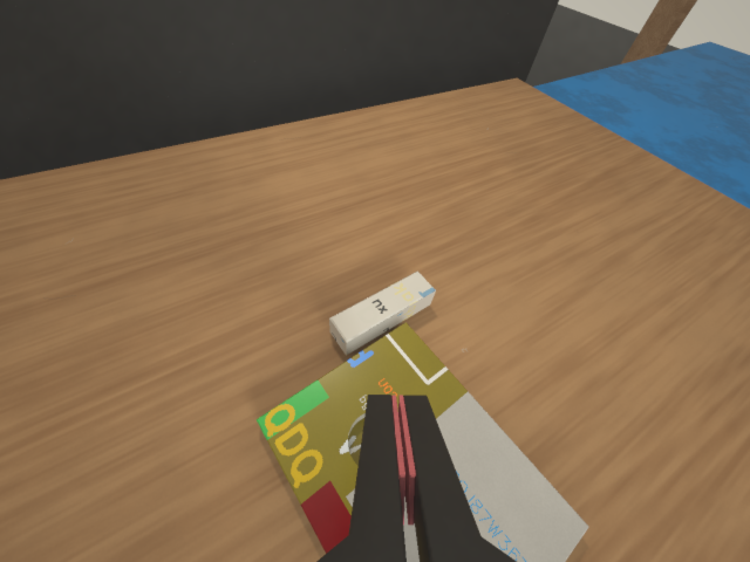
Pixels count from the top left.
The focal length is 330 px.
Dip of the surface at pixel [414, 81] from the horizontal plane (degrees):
90
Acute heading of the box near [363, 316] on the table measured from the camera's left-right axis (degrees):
36
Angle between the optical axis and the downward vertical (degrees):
38
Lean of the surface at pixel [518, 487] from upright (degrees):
90
